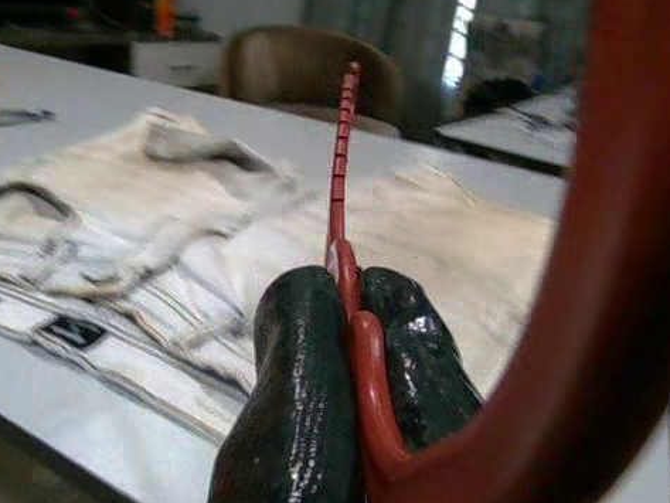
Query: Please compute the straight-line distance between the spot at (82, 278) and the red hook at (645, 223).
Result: My estimate is 15.0 inches.
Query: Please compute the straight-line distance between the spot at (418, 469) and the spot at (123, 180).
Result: My estimate is 21.3 inches.
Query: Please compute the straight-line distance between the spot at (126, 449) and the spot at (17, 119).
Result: My estimate is 23.9 inches.
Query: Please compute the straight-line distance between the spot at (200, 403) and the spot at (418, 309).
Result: My estimate is 9.3 inches.
